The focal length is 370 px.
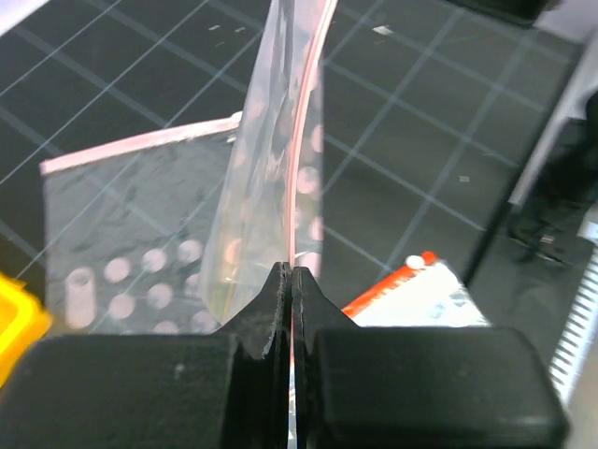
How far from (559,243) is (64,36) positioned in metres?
0.704

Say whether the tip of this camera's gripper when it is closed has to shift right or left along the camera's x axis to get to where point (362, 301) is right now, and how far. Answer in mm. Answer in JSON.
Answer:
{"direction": "right", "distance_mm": 68}

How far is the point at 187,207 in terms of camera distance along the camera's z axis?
0.427 m

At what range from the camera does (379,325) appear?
372 millimetres

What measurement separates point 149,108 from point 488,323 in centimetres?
47.9

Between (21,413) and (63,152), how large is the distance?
1.683ft

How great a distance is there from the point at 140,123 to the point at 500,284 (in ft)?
1.550

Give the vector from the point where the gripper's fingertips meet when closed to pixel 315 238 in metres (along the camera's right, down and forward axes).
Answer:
(0.021, -0.005, 0.266)

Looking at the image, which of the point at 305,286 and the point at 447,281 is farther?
the point at 447,281

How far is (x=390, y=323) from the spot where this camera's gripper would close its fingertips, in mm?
258

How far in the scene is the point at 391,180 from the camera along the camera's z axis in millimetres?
445

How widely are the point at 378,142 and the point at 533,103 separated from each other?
0.750ft

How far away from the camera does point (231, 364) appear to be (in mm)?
35

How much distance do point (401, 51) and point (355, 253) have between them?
31.3 cm

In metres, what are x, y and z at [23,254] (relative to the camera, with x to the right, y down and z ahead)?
(-0.306, 0.032, 0.402)

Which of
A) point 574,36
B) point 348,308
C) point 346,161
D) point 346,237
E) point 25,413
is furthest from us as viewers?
point 574,36

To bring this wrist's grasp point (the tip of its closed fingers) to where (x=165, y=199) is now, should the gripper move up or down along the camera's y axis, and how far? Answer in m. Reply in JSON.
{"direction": "up", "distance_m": 0.050}

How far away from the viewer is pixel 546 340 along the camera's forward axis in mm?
375

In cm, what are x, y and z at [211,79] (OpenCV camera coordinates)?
(-12.0, -20.0, 49.7)

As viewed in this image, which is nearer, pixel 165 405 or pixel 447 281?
pixel 165 405

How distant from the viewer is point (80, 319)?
14.73 inches

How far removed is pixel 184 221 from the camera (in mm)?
420

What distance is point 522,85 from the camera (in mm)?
505

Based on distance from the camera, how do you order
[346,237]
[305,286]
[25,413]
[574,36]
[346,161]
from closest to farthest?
[25,413]
[305,286]
[346,237]
[346,161]
[574,36]

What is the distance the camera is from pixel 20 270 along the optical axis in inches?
15.56

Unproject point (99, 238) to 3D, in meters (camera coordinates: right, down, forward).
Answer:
(-0.226, 0.014, 0.411)

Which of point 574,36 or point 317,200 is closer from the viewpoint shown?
point 317,200
